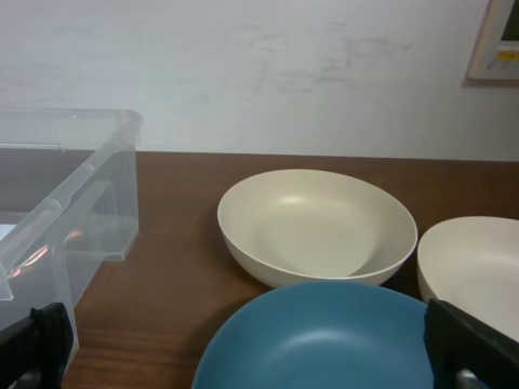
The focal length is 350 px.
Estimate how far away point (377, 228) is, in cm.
38.7
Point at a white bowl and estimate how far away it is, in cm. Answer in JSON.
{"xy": [315, 226], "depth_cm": 42.1}
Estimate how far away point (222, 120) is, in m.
0.598
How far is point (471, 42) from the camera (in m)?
0.525
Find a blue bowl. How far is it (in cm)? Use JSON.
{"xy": [327, 334], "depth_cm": 27.7}
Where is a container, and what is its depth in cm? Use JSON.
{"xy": [63, 184], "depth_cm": 24.4}
